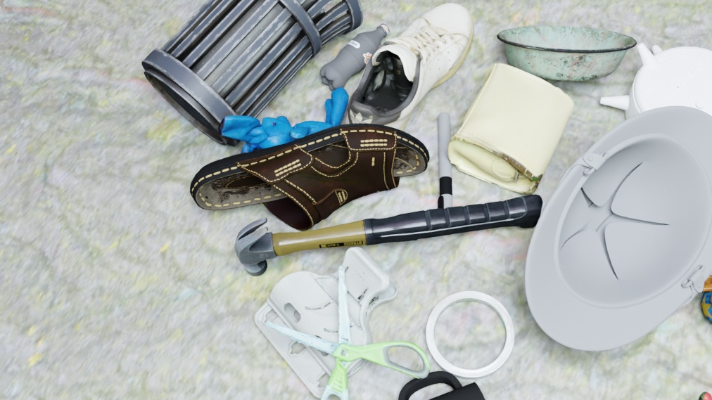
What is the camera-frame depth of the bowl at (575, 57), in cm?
75.8
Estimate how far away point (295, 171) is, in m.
0.678
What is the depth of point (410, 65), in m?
0.729
